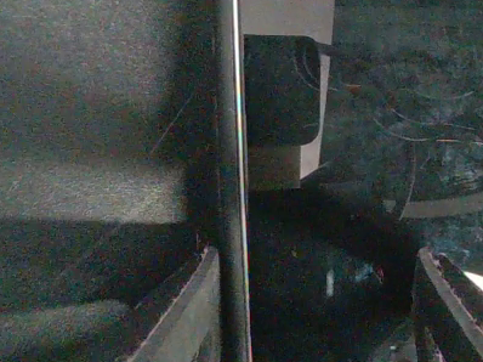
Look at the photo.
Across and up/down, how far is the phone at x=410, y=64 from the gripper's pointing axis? The gripper should go 2.0 centimetres to the right and 3.7 centimetres up.
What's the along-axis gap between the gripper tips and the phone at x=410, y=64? The phone at x=410, y=64 is 2.4 centimetres ahead.
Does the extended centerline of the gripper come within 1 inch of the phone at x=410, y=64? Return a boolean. false
